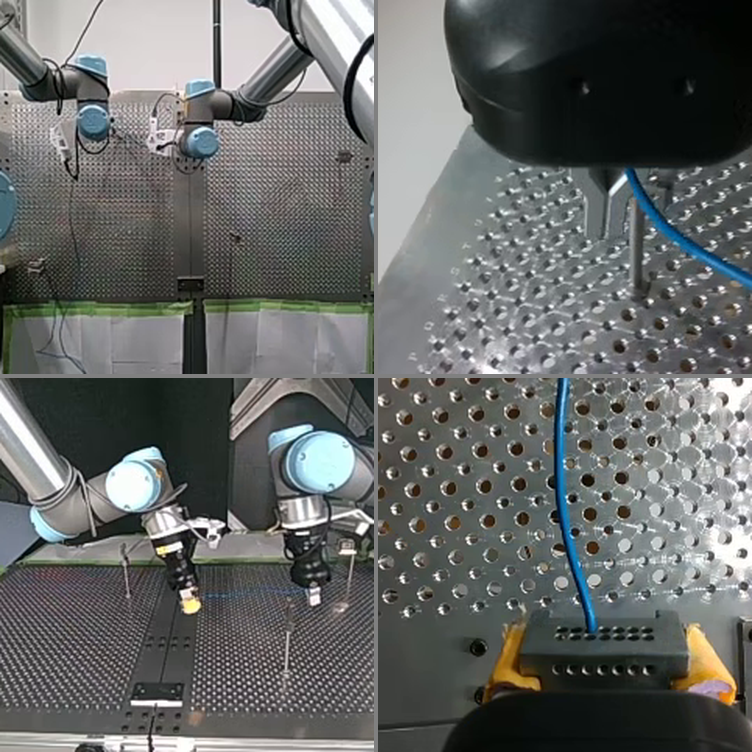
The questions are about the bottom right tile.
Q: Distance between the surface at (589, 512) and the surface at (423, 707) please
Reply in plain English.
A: Measured point to point, the surface at (589, 512) and the surface at (423, 707) are 15.4 centimetres apart.
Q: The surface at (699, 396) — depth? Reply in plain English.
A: The estimated depth of the surface at (699, 396) from the camera is 27.0 centimetres.
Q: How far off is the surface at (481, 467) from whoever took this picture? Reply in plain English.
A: From where the picture was taken, the surface at (481, 467) is about 27.5 centimetres away.
